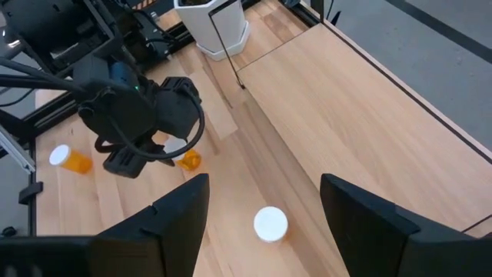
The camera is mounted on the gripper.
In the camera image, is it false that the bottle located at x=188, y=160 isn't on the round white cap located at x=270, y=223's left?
Yes.
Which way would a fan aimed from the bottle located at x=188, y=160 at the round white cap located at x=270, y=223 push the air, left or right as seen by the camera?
Right.
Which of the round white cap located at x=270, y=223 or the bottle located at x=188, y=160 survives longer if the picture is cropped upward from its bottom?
The bottle.
